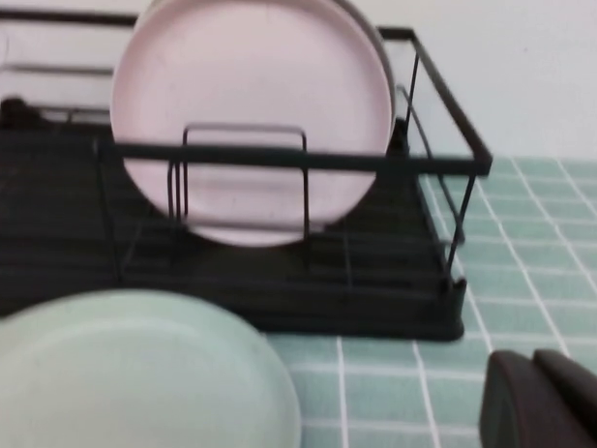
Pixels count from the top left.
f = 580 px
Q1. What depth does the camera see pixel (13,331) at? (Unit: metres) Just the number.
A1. 0.353

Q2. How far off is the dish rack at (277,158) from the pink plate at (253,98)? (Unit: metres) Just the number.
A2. 0.112

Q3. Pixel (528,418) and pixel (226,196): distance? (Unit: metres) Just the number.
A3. 0.326

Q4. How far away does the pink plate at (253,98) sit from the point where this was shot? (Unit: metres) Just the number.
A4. 0.389

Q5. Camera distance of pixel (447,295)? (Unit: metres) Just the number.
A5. 0.377

